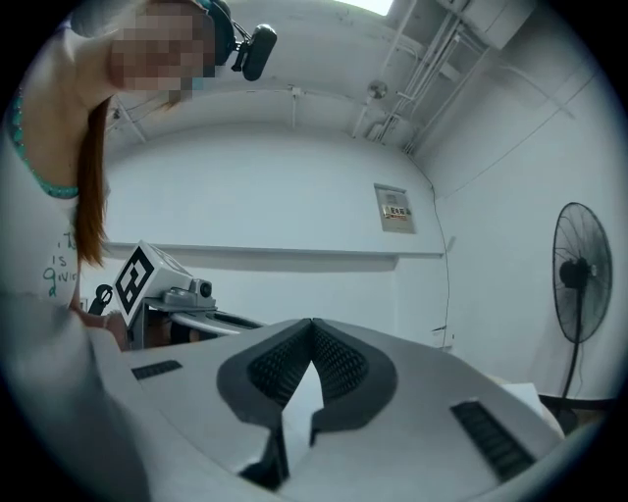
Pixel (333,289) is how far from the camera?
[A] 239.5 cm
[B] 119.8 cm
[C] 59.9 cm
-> [B]
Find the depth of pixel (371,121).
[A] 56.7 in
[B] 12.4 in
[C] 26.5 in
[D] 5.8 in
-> [A]
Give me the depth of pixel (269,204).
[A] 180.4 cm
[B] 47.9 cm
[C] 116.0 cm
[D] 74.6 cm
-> [C]
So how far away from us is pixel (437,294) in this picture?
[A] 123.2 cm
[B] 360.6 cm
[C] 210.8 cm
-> [A]
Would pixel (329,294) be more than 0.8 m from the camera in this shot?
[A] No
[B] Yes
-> [B]
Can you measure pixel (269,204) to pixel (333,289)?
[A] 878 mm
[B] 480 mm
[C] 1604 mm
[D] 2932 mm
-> [A]
